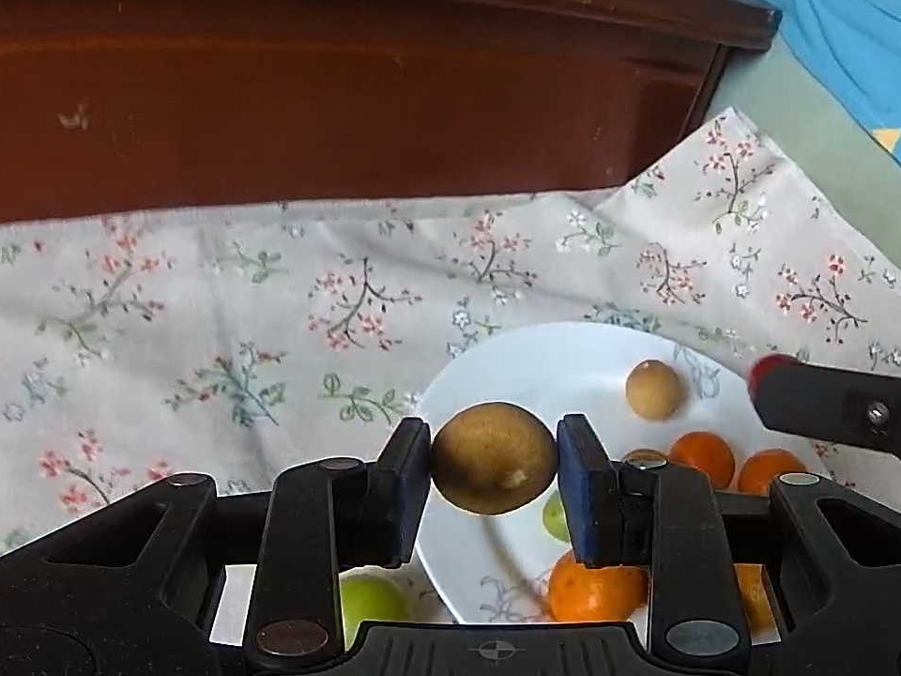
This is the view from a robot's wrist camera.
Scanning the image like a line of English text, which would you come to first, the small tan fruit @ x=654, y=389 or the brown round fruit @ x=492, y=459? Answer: the brown round fruit
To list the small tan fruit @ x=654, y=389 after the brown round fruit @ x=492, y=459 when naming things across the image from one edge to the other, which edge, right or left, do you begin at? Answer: left
